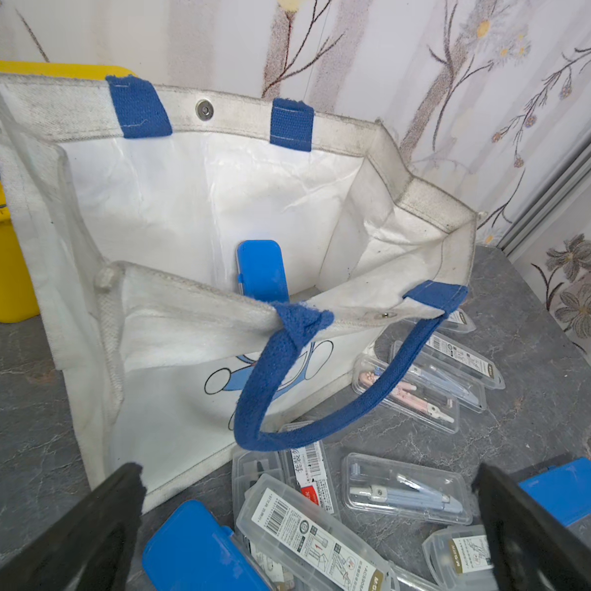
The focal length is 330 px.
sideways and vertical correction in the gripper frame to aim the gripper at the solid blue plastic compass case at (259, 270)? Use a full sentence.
The in-plane displacement from the gripper axis to the solid blue plastic compass case at (259, 270) amounts to 5.0 cm left and 4.5 cm down.
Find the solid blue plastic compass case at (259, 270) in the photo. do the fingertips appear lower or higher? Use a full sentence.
The fingertips are lower in the photo.
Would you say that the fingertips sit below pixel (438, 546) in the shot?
No.
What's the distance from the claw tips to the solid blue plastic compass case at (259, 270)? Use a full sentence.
The distance separating the solid blue plastic compass case at (259, 270) from the fingertips is 25.5 cm.
